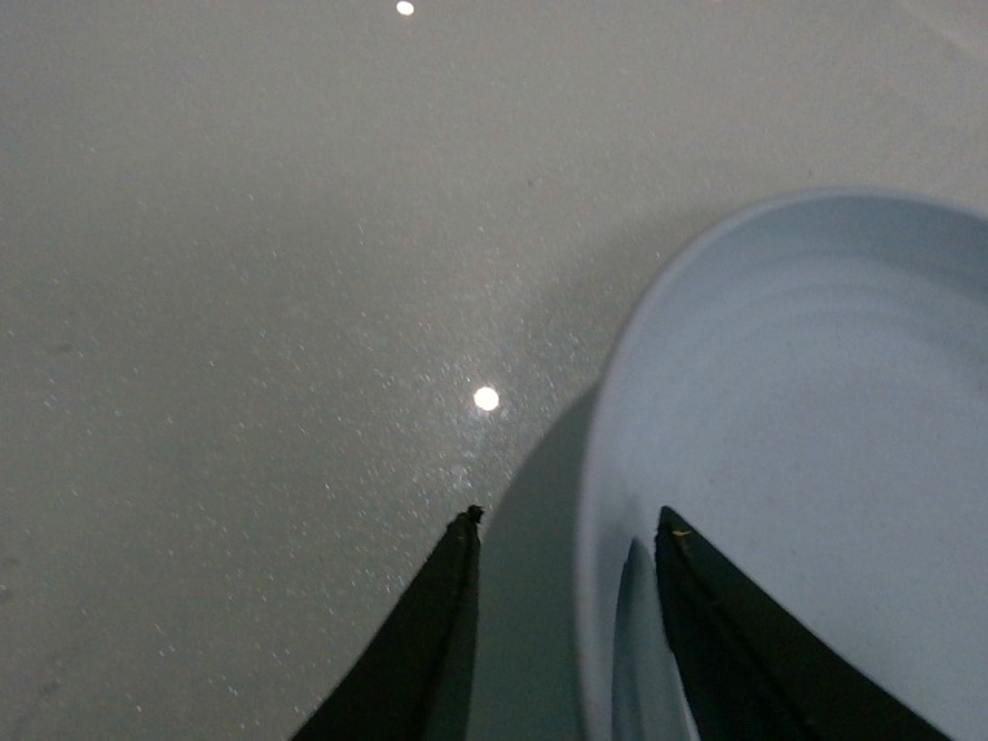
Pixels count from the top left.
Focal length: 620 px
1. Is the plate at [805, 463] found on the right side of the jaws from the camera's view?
Yes.
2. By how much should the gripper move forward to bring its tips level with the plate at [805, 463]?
2.8 centimetres.
